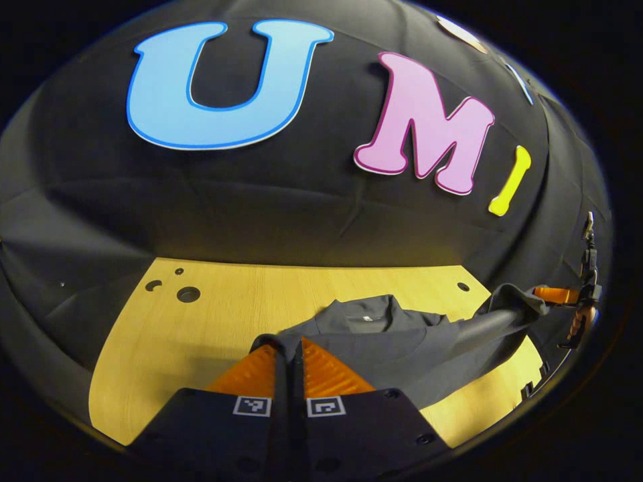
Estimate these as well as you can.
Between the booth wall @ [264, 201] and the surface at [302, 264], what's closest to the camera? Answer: booth wall @ [264, 201]
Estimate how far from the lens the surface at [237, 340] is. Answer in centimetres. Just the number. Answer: 32
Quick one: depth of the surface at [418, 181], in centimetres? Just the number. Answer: 41
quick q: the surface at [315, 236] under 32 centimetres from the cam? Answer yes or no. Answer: No
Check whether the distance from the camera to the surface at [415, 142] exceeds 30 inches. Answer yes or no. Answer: No
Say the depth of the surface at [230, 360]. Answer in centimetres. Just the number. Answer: 27
